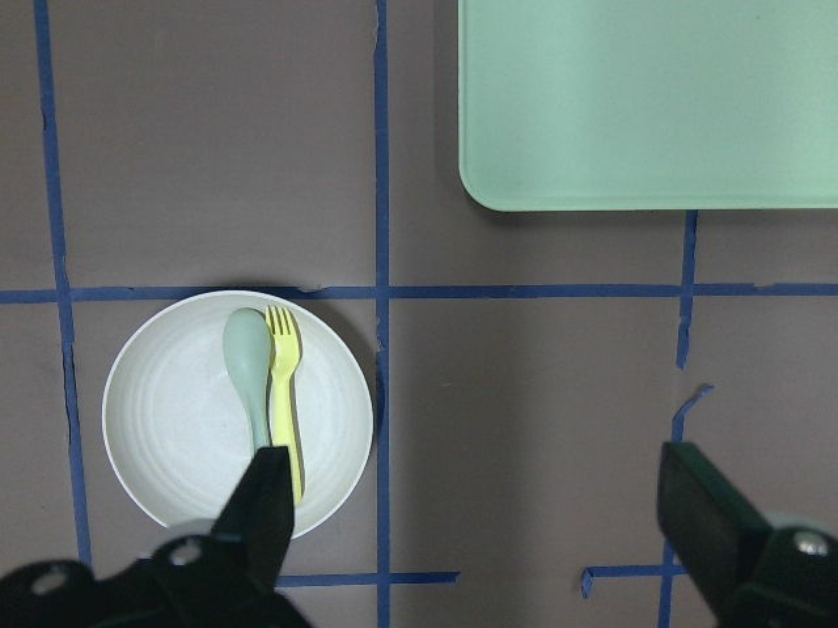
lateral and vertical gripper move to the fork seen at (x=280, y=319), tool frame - left: 129 millimeters / down: 29 millimeters
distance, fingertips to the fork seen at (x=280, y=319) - 324 millimeters
